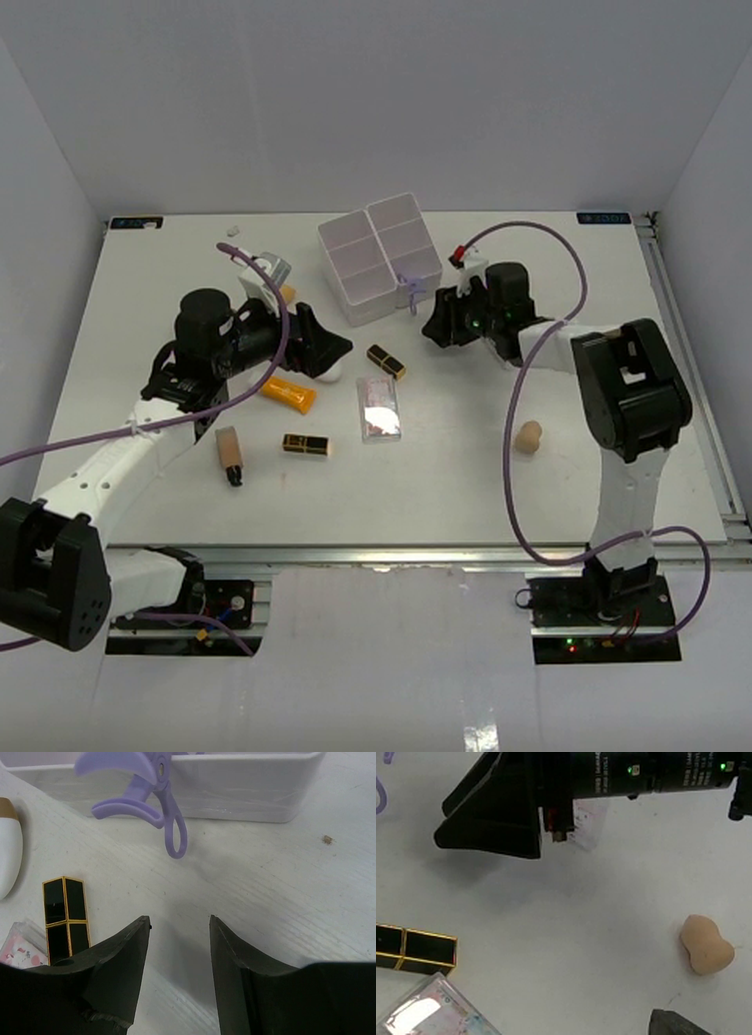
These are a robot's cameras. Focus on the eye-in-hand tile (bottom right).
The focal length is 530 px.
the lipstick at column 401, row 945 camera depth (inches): 13.5
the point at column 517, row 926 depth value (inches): 16.6
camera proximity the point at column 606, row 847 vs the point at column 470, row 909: point at column 470, row 909
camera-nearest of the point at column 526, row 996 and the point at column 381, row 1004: point at column 381, row 1004
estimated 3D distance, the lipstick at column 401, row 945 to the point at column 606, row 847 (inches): 9.5
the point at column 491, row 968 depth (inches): 15.5
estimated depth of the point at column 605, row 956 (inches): 17.7
